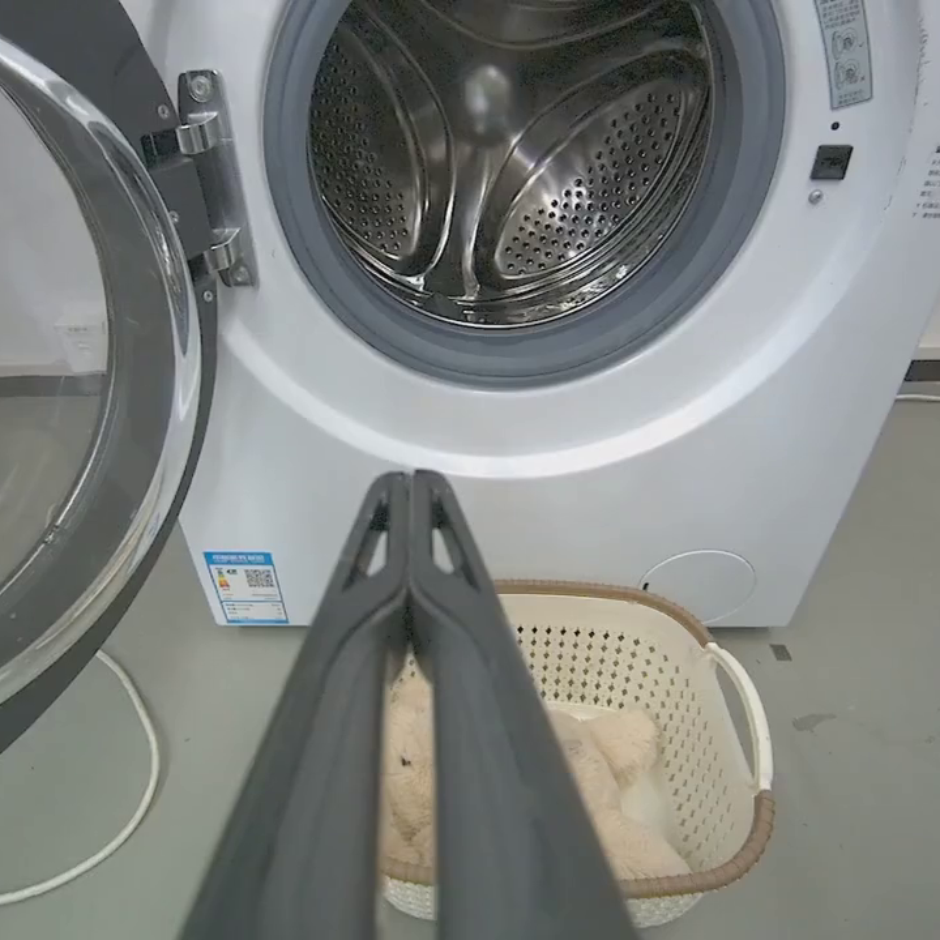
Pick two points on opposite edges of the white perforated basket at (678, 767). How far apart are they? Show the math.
Real span ≈ 23.5 cm
Edge pixels: (604, 586), (727, 884)
Apparent span = √((727 − 604)² + (884 − 586)²) = 322 px
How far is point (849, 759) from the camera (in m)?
0.578
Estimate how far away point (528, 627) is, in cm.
57.9
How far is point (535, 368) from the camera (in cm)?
51.1
